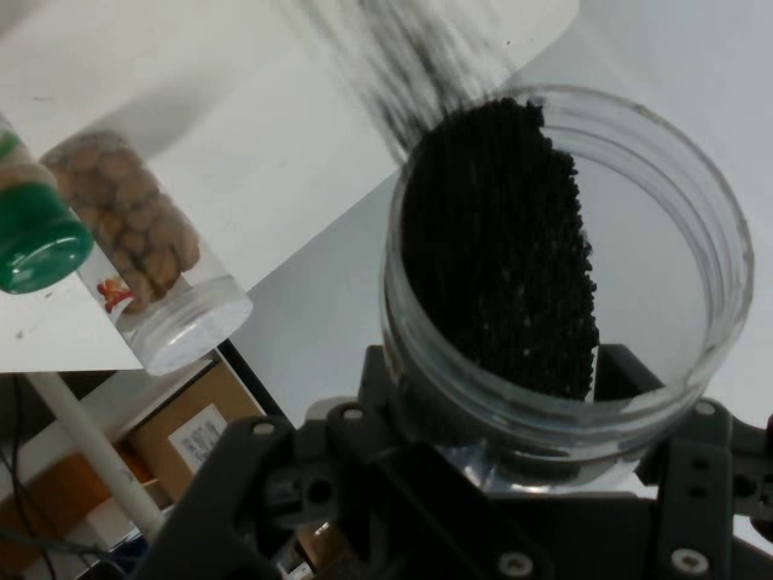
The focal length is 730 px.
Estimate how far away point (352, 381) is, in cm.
113.3
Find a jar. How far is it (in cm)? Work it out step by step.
Position in the image: (167, 295)
Opposite edges: (60, 145), (208, 349)
Size in the image = sqrt((208 - 60)^2 + (349 - 145)^2) = 252 px
Actual size: about 13.1 cm
Depth = focal length * actual size / size in the image = 730 * 13.1 / 252 = 37.9 cm
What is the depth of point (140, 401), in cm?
122.5
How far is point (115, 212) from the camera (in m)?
0.376
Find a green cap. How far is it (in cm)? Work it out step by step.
Position in the image: (44, 241)
Opposite edges: (46, 185), (46, 285)
Size in the image = 285 - 185 = 100 px
Actual size: about 3.6 cm
Depth = focal length * actual size / size in the image = 730 * 3.6 / 100 = 26.3 cm
